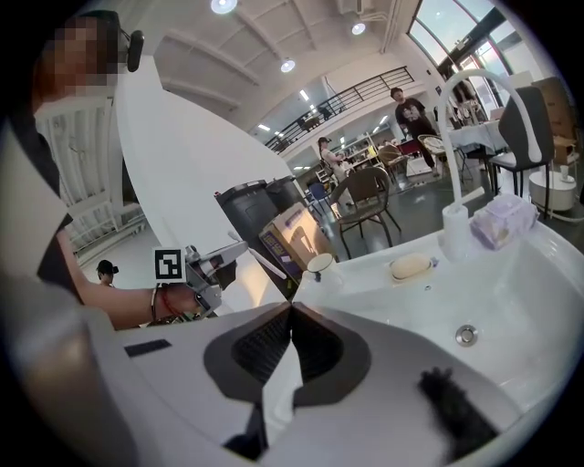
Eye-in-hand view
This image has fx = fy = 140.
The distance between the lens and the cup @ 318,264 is 13.9 in.
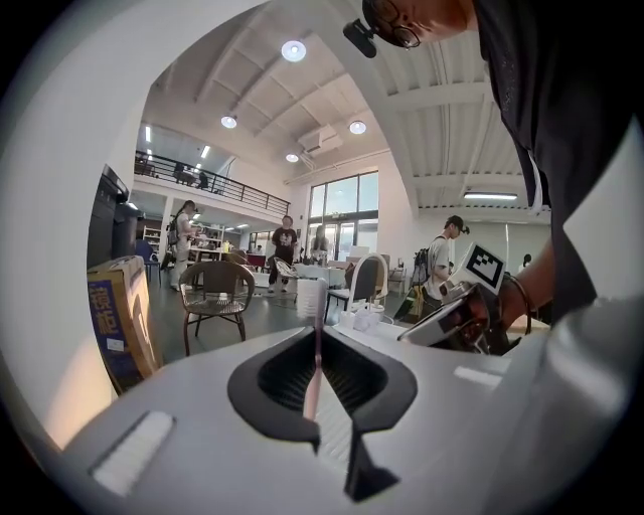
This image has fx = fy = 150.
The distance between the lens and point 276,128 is 202.4 in.
